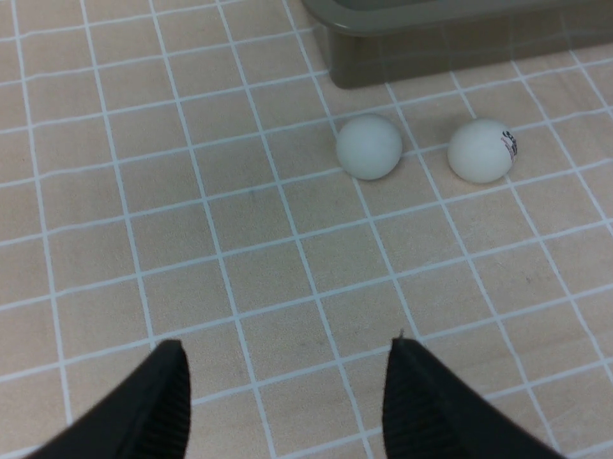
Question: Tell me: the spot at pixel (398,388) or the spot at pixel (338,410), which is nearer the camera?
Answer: the spot at pixel (398,388)

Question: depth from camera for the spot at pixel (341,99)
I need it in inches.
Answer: 15.5 inches

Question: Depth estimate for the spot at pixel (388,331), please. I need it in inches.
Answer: 12.8 inches

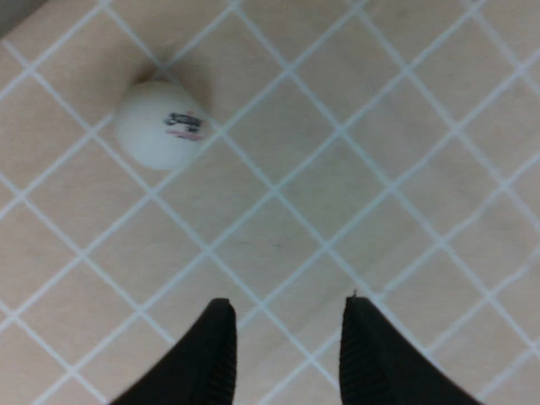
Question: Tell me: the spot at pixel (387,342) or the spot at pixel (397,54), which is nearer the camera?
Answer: the spot at pixel (387,342)

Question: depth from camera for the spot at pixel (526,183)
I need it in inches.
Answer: 10.6 inches

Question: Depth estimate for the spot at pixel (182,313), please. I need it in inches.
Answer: 10.2 inches

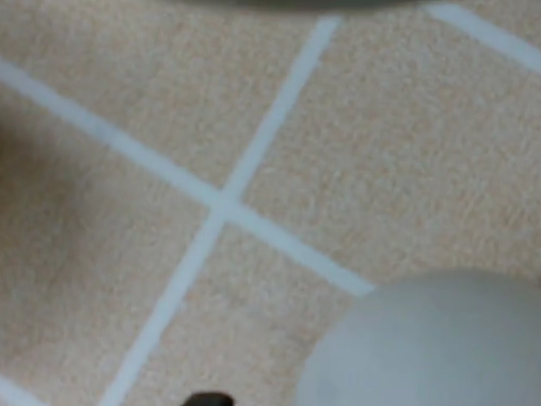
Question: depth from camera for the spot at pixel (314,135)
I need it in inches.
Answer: 5.4 inches

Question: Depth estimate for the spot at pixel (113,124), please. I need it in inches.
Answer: 5.7 inches

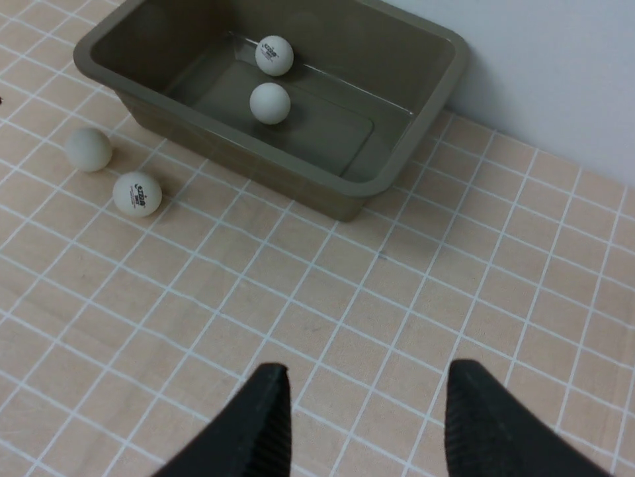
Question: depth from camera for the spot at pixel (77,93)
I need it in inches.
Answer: 24.7 inches

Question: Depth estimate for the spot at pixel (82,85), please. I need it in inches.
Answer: 25.0 inches

